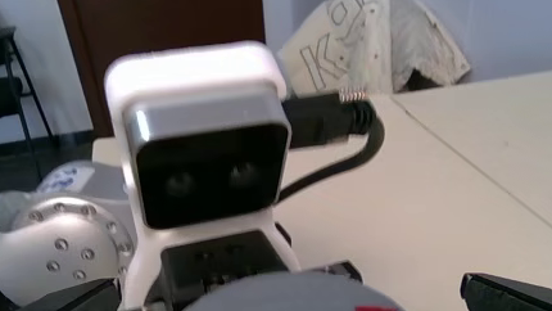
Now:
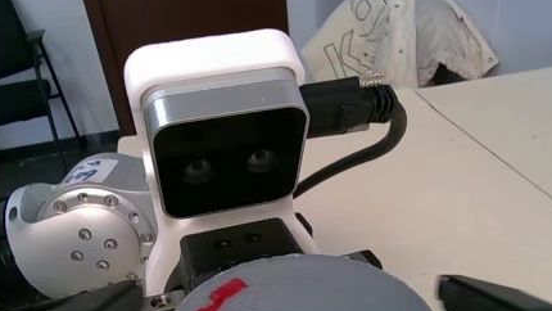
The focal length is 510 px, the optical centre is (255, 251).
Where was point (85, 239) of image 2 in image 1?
[61, 249]
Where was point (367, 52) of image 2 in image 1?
[343, 55]
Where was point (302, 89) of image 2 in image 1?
[284, 104]
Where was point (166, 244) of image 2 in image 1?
[146, 256]
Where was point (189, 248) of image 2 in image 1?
[170, 260]
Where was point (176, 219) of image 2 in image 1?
[156, 230]
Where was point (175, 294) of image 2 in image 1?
[156, 307]
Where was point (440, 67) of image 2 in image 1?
[415, 72]
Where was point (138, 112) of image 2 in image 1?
[119, 125]
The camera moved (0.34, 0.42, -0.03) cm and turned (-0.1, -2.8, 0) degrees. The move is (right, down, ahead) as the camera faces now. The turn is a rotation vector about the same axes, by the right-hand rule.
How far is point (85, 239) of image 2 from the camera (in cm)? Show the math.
Same point in image 1: (61, 249)
Lens distortion: small
Corrected for the turn = (61, 249) rotated by (0.1, 2.8, 0) degrees = (89, 248)
Disparity in y = 248 - 239 = 9 px, too small to triangulate
Estimated depth: about 23.0 cm
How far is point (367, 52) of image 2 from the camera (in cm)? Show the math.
Same point in image 1: (343, 55)
Lens distortion: small
Corrected for the turn = (343, 55) rotated by (0.1, 2.8, 0) degrees = (369, 52)
Disparity in x = 369 - 367 = 2 px, too small to triangulate
Estimated depth: about 138.3 cm
